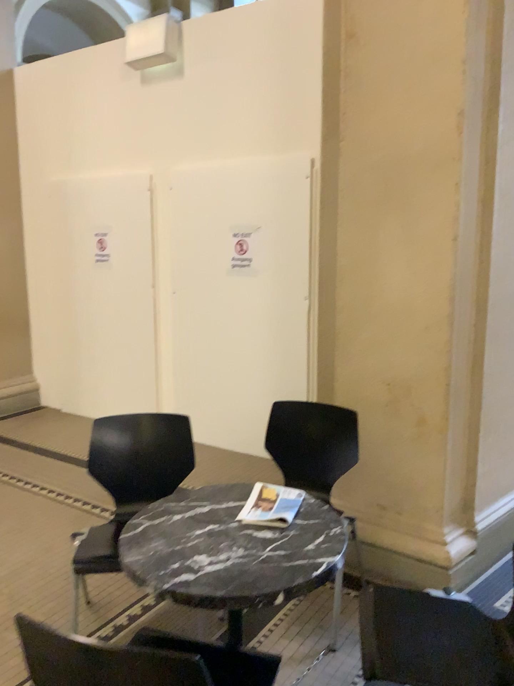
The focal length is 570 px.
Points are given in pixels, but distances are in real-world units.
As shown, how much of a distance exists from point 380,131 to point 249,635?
2.13 metres

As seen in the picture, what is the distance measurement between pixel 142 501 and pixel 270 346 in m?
1.85

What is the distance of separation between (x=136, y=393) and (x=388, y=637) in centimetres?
354

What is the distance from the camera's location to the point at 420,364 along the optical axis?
250 cm

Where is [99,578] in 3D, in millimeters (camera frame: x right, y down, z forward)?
(-706, 1055, 2543)

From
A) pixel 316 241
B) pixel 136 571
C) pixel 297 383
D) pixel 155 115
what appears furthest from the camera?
pixel 155 115

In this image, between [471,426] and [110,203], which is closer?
[471,426]

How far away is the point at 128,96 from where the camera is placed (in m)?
4.48

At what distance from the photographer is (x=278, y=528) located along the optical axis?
166 centimetres

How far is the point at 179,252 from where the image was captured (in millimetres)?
4348

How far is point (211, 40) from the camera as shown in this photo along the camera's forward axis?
3.98 metres

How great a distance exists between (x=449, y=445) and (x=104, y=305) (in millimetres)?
3281

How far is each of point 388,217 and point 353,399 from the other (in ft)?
2.79

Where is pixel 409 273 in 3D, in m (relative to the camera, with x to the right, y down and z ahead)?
(0.65, -0.29, 2.47)

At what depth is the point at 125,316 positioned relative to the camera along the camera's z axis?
187 inches

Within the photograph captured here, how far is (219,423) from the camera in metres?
4.36

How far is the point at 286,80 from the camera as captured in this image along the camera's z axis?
3.72m

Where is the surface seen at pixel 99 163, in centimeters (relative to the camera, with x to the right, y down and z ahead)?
(-131, -146, 473)

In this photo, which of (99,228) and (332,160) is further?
(99,228)

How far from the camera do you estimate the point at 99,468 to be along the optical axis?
239 centimetres

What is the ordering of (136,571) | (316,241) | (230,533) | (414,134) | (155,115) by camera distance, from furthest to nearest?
(155,115) → (316,241) → (414,134) → (230,533) → (136,571)

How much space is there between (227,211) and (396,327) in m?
1.94

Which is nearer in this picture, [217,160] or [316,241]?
[316,241]
